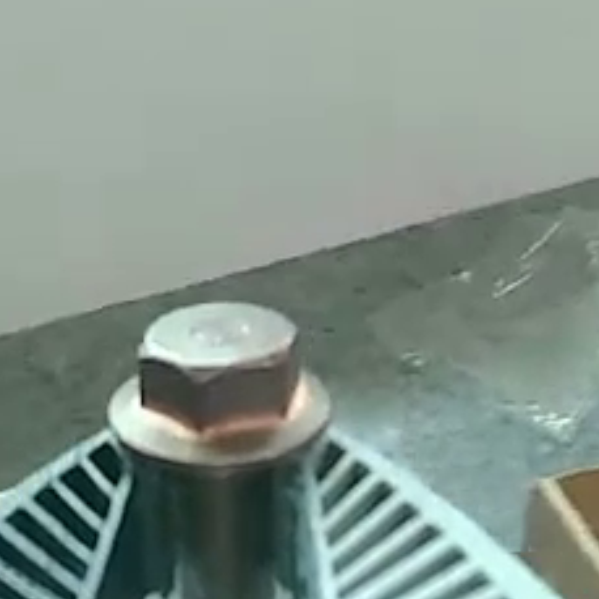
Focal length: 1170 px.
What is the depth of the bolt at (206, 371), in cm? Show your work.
Real size ≈ 1.7 cm
Endpoints: (137, 371), (299, 371)
Size in the image = 299 − 137 = 162 px
Distance from the camera = focal length × real size ÷ size in the image = 1170 × 1.7 ÷ 162 = 12.3 cm
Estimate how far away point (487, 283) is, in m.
0.540
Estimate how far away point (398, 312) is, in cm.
52.8
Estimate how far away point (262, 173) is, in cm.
52.7
